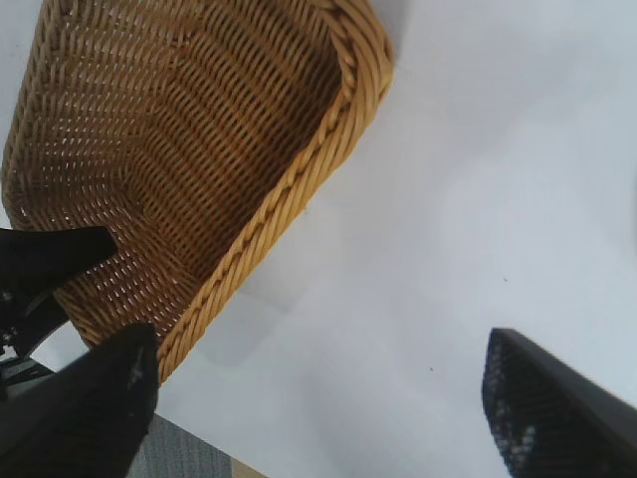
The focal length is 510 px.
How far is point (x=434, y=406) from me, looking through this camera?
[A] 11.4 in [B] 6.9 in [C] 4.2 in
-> A
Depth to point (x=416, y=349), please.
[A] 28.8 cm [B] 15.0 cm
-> A
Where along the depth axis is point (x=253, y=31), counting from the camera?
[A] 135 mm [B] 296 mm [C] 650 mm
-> B
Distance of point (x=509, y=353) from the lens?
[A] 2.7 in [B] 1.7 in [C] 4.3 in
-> C
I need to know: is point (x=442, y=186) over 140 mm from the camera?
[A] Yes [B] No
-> A
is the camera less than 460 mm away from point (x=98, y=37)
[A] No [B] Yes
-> B
